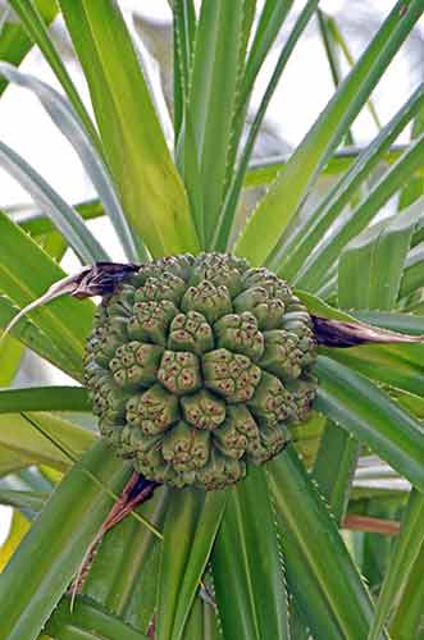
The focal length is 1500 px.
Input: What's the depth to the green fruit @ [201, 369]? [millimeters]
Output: 1174
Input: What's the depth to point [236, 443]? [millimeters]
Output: 1170
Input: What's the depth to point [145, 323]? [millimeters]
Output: 1169
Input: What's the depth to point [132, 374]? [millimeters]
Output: 1161
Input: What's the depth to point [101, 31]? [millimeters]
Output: 1207
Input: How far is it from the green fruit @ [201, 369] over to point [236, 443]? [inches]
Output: 2.5
